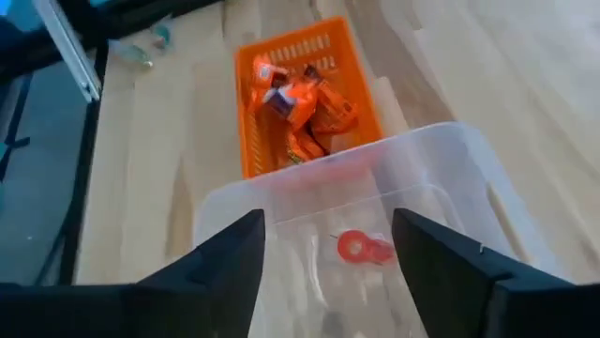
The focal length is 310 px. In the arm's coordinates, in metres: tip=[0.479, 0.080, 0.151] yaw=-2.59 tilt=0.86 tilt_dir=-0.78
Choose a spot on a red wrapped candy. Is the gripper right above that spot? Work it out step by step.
Red wrapped candy: at (364, 248)
Going straight down, the gripper lands at: (370, 277)
Gap right in the picture ≈ -0.002 m
Gap up in the picture ≈ 0.021 m
Picture right, in the arm's axes = (cos(yaw), sin(yaw)) = (cos(-2.59), sin(-2.59)) = (-0.852, -0.524)
Picture up, in the arm's axes = (-sin(yaw), cos(yaw)) = (0.524, -0.852)
Move = gap right × picture right + gap up × picture up = -0.002 × (-0.852, -0.524) + 0.021 × (0.524, -0.852) = (0.013, -0.017) m
New position = tip + move = (0.479, 0.080) + (0.013, -0.017) = (0.492, 0.063) m
Length of the move = √(0.013² + (-0.017)²) = 0.021 m
Lined up (within 0.02 m)? 0.021 ≥ 0.02, so no
